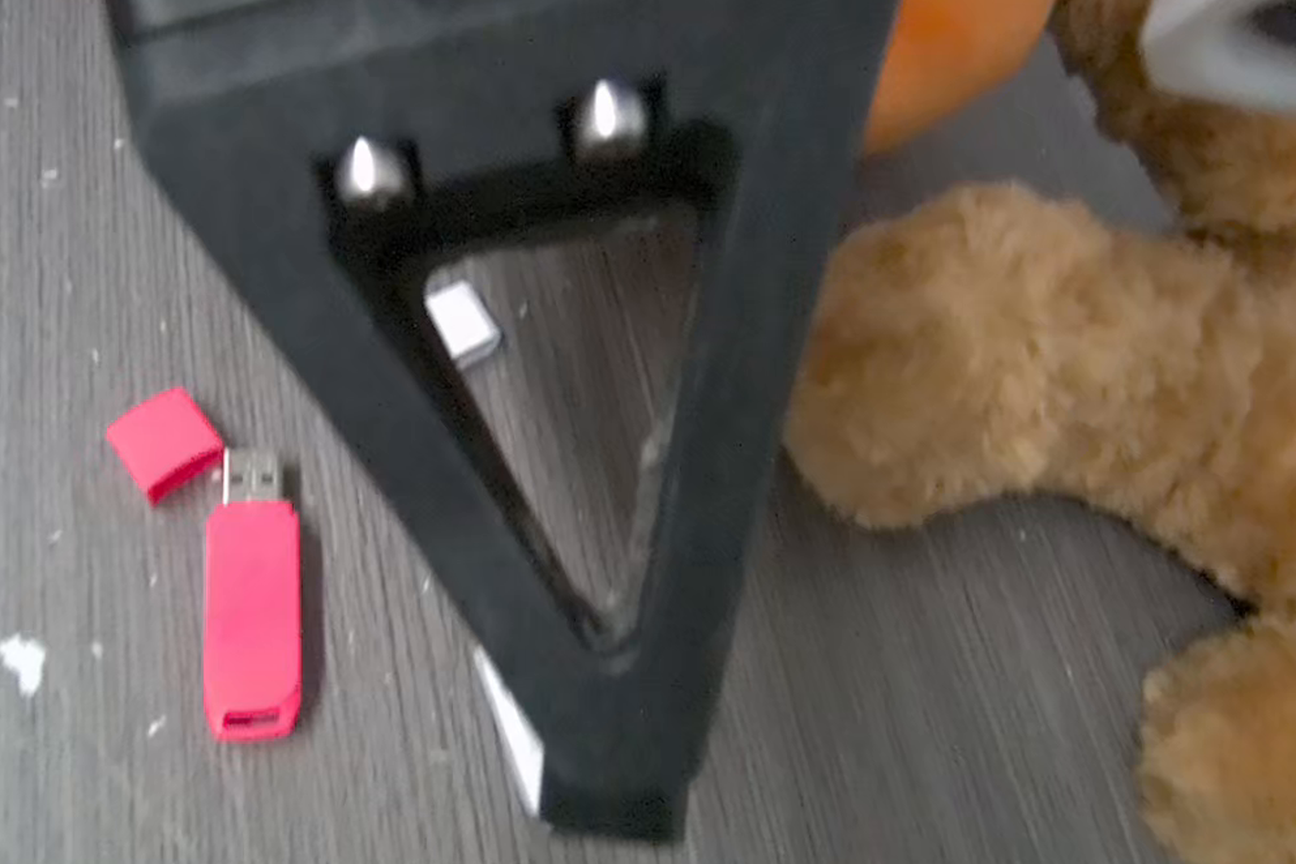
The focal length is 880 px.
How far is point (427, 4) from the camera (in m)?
0.067
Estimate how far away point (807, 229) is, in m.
0.073
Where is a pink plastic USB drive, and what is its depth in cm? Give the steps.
Position in the image: (251, 534)
Edge pixels: (252, 452), (252, 740)
Size in pixels = 740 - 452 = 288 px
Physical size ~ 5.6 cm
Depth = focal length * physical size / size in pixels = 880 * 5.6 / 288 = 17.1 cm
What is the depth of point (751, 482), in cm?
8.1
